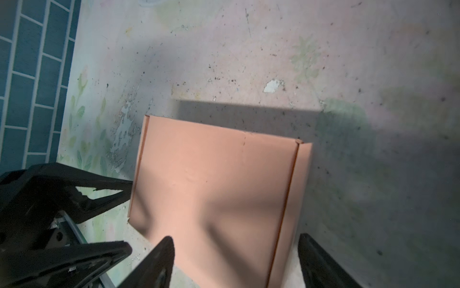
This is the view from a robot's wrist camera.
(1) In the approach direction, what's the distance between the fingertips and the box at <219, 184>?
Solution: 27 mm.
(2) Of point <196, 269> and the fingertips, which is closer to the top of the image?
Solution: The fingertips.
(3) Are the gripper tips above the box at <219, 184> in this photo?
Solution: No.
